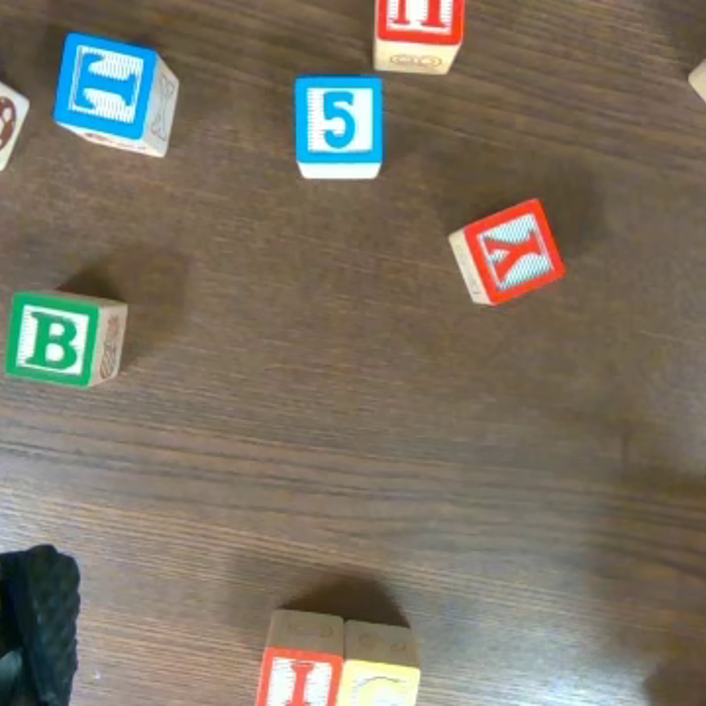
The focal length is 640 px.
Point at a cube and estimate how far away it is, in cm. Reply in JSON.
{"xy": [118, 81], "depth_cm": 21.3}
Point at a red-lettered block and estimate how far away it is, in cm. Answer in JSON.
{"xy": [504, 246], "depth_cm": 22.8}
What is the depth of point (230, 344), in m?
0.26
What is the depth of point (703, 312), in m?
0.27
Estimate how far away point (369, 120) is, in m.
0.22
